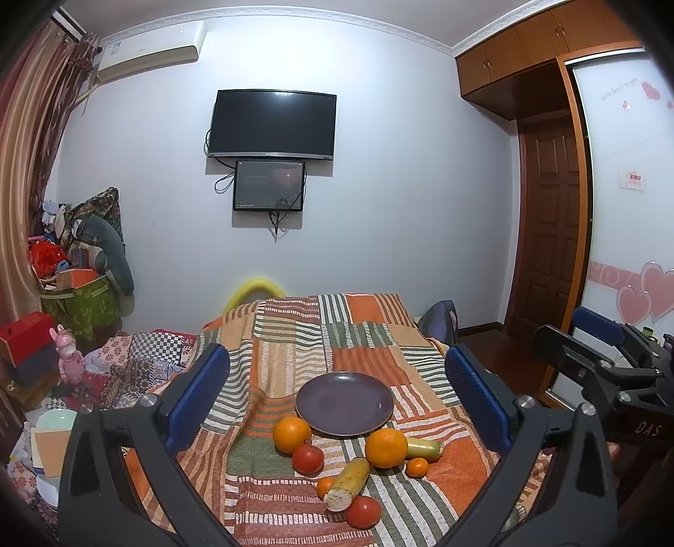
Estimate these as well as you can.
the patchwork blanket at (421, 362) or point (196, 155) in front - The patchwork blanket at (421, 362).
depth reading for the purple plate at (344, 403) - 47.7 centimeters.
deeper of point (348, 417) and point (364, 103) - Point (364, 103).
